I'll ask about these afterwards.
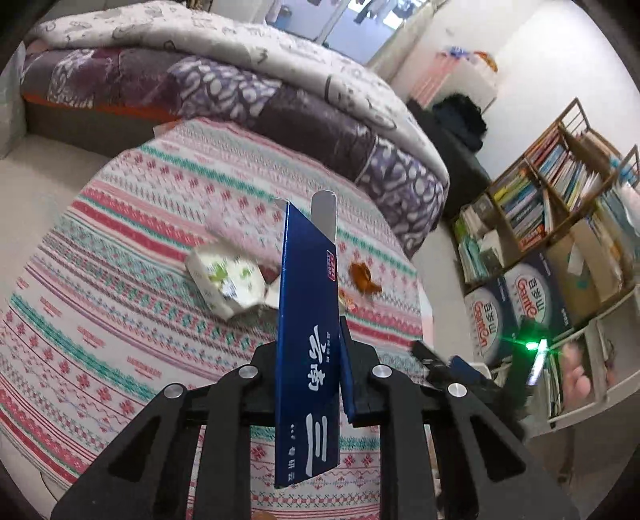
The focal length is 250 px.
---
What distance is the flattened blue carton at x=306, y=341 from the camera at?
8.4 centimetres
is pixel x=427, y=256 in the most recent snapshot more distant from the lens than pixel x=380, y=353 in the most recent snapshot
yep
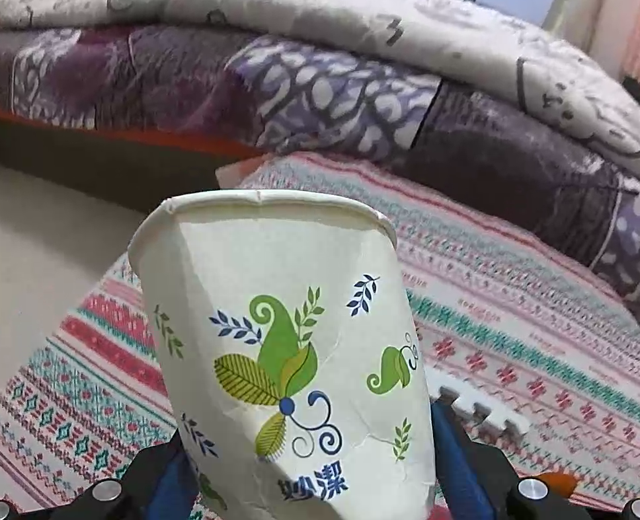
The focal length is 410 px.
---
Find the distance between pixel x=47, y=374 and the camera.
24.1 centimetres
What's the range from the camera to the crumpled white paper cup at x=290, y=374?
8.4 centimetres
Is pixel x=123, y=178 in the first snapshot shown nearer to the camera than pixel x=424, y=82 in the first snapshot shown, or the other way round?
pixel x=123, y=178 in the first snapshot shown
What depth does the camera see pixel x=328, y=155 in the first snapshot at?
51.4 centimetres
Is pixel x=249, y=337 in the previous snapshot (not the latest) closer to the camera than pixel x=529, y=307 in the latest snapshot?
yep
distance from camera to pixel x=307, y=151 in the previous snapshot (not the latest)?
50.5 centimetres
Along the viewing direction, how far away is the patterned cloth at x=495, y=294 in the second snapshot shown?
34.9 centimetres
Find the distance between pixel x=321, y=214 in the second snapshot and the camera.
9.8 centimetres
